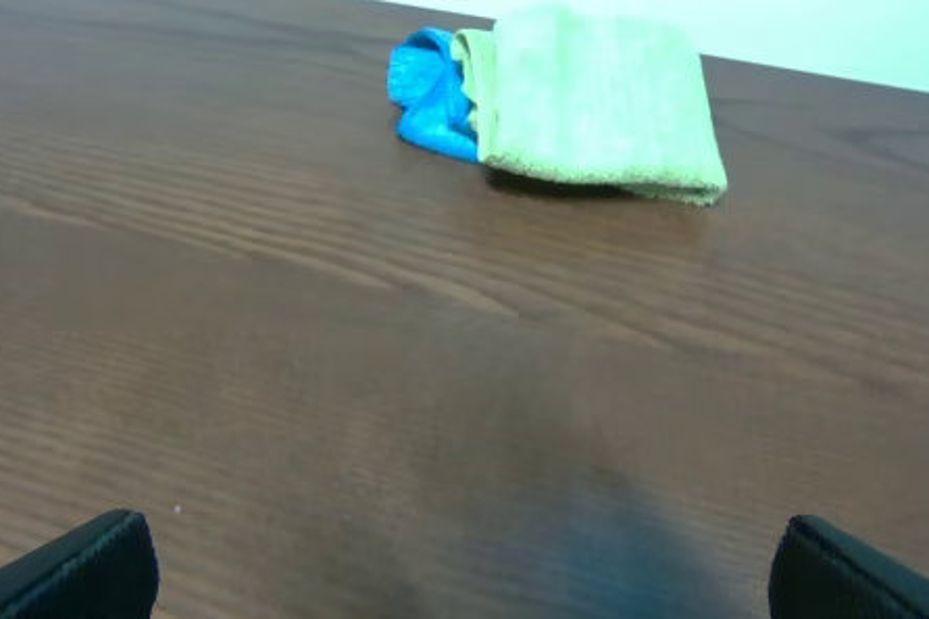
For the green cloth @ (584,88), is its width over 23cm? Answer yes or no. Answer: no
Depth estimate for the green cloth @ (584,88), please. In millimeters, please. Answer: 381mm
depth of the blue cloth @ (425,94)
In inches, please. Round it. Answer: 17in
